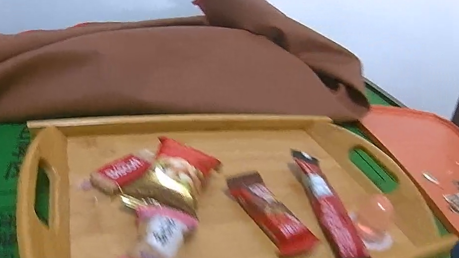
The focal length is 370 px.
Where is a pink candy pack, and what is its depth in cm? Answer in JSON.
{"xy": [157, 240], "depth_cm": 23.2}
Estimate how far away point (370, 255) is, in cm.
27.6
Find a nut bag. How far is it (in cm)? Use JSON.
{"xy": [180, 179], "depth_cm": 28.3}
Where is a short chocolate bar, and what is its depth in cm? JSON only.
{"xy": [271, 213], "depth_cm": 28.7}
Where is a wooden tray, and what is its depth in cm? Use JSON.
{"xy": [46, 236], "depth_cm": 23.5}
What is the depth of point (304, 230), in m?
0.273
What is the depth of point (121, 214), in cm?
29.0
